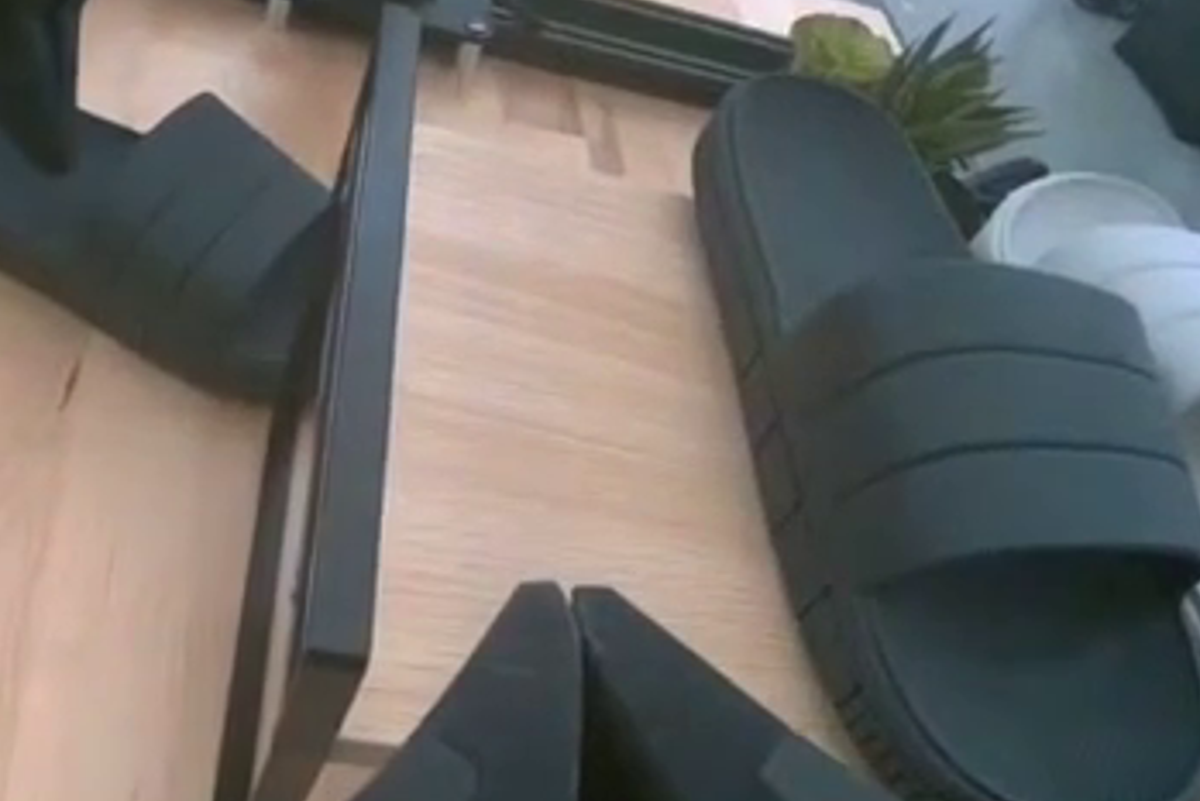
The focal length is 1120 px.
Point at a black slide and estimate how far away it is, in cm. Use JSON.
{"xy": [981, 496], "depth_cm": 22.4}
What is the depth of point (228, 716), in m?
0.35
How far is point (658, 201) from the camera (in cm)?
33.4
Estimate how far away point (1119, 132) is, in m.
2.99
